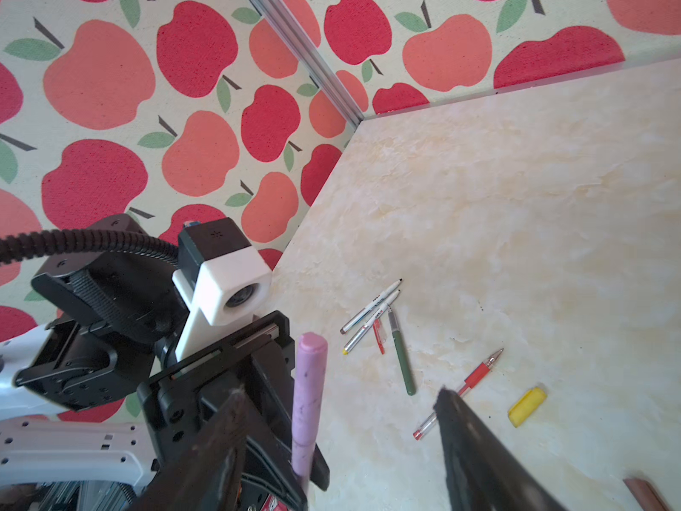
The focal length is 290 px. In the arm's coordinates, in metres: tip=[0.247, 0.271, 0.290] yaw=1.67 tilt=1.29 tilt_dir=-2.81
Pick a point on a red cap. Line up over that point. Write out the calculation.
Red cap: at (379, 337)
Spot straight below the gripper: (535, 477)
Offset right in the image: about -0.143 m
Offset up in the image: about 0.166 m
Image right, in the arm's axes = (cos(yaw), sin(yaw)) = (cos(1.67), sin(1.67)) = (-0.099, 0.995)
Image up, in the arm's axes = (-sin(yaw), cos(yaw)) = (-0.995, -0.099)
Move = offset right * image right + offset up * image up = -0.143 * (-0.099, 0.995) + 0.166 * (-0.995, -0.099) = (-0.151, -0.159) m
New position = tip + move = (0.247, 0.271) + (-0.151, -0.159) = (0.096, 0.112) m
Distance to move = sqrt((-0.151)^2 + (-0.159)^2) = 0.219 m
Lined up before moving (within 0.02 m)? 0.219 >= 0.02, so no
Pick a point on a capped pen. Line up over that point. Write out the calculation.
Capped pen: at (308, 399)
Spot straight below the gripper: (535, 477)
Offset right in the image: about -0.027 m
Offset up in the image: about 0.010 m
Image right, in the arm's axes = (cos(yaw), sin(yaw)) = (cos(1.67), sin(1.67)) = (-0.099, 0.995)
Image up, in the arm's axes = (-sin(yaw), cos(yaw)) = (-0.995, -0.099)
Move = offset right * image right + offset up * image up = -0.027 * (-0.099, 0.995) + 0.010 * (-0.995, -0.099) = (-0.007, -0.028) m
New position = tip + move = (0.247, 0.271) + (-0.007, -0.028) = (0.240, 0.243) m
Distance to move = sqrt((-0.007)^2 + (-0.028)^2) = 0.029 m
Lined up before moving (within 0.02 m)? 0.029 >= 0.02, so no
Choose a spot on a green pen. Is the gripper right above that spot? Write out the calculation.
Green pen: at (402, 354)
Spot straight below the gripper: (535, 477)
Offset right in the image: about -0.108 m
Offset up in the image: about 0.130 m
Image right, in the arm's axes = (cos(yaw), sin(yaw)) = (cos(1.67), sin(1.67)) = (-0.099, 0.995)
Image up, in the arm's axes = (-sin(yaw), cos(yaw)) = (-0.995, -0.099)
Move = offset right * image right + offset up * image up = -0.108 * (-0.099, 0.995) + 0.130 * (-0.995, -0.099) = (-0.119, -0.120) m
New position = tip + move = (0.247, 0.271) + (-0.119, -0.120) = (0.128, 0.151) m
Distance to move = sqrt((-0.119)^2 + (-0.120)^2) = 0.169 m
Lined up (within 0.02 m)? 0.169 >= 0.02, so no
